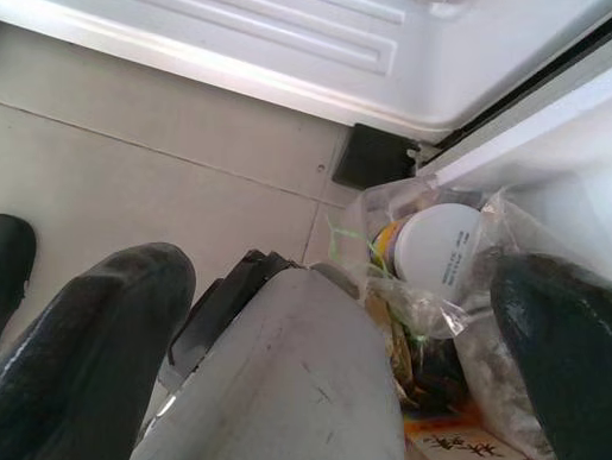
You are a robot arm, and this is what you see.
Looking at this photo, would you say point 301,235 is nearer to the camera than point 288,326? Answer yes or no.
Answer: No.
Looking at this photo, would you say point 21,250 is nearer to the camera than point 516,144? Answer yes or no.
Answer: No.
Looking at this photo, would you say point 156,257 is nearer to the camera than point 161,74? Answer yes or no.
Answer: Yes.
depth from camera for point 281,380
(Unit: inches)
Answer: 4.3
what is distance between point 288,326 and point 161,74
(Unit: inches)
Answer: 19.7
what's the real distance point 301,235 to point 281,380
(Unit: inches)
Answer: 18.1
